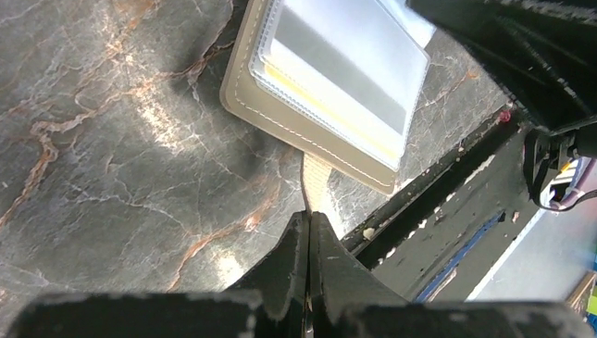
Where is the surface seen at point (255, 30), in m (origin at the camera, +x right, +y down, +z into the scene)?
(-0.014, -0.045, 0.131)

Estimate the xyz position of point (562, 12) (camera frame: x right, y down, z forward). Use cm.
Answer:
(8.1, -4.8, 11.8)

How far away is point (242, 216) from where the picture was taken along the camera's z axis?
168mm

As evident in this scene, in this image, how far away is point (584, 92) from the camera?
0.450 ft

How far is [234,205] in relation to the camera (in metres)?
0.164

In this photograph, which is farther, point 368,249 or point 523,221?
point 523,221

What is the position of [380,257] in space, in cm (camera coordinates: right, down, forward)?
(5.0, 5.4, 24.3)

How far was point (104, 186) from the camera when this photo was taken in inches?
5.14

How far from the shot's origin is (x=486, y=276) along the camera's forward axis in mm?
351

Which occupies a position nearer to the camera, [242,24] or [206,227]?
[242,24]

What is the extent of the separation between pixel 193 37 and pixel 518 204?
331 millimetres

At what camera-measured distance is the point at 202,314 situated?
0.033 meters

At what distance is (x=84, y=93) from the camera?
0.395 ft

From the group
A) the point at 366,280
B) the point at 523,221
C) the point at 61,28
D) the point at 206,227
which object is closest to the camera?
the point at 366,280

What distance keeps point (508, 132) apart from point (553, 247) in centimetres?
24.3

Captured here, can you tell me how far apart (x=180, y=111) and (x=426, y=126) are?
15.1 centimetres

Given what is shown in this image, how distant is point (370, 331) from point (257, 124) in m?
0.111

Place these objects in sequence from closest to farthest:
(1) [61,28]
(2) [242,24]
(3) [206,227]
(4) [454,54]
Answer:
(1) [61,28] < (2) [242,24] < (3) [206,227] < (4) [454,54]

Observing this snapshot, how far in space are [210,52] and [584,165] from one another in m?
0.475

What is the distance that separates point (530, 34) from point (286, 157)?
10.3cm

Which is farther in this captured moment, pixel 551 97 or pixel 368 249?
pixel 368 249

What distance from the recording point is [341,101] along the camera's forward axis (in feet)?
0.526

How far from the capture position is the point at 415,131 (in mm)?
231
